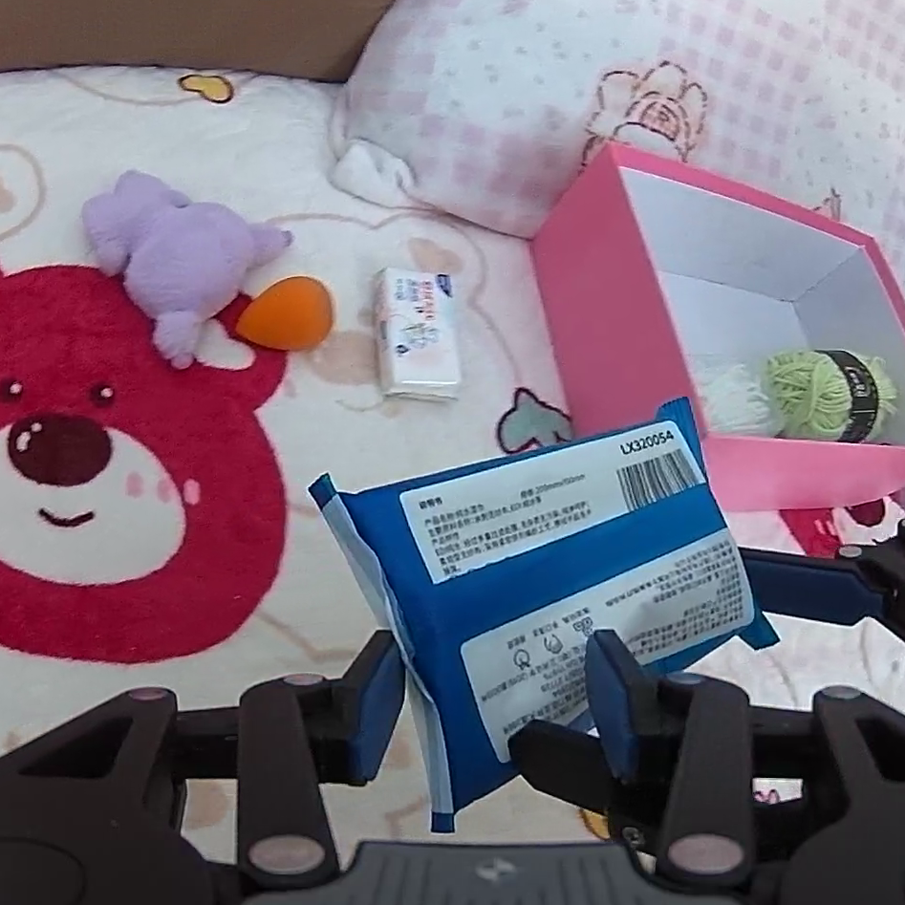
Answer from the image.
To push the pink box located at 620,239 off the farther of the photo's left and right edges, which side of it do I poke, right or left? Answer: right
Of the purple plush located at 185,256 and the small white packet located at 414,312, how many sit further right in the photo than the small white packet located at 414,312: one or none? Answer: none
